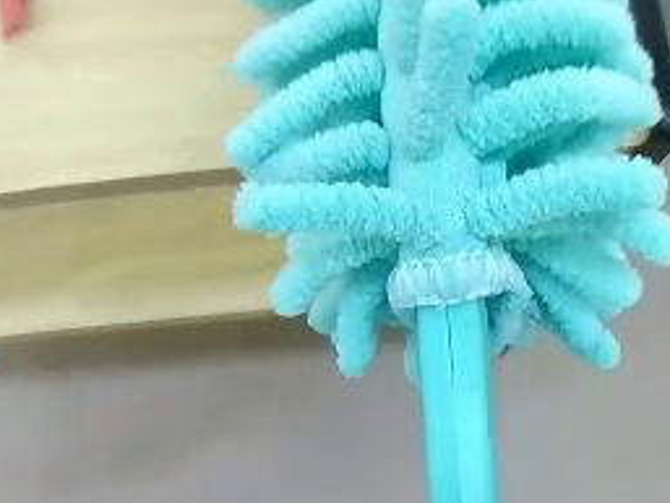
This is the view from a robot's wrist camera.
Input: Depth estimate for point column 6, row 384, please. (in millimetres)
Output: 621 mm
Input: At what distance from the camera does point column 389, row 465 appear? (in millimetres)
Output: 605 mm
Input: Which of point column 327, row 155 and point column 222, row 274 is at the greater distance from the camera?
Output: Point column 222, row 274
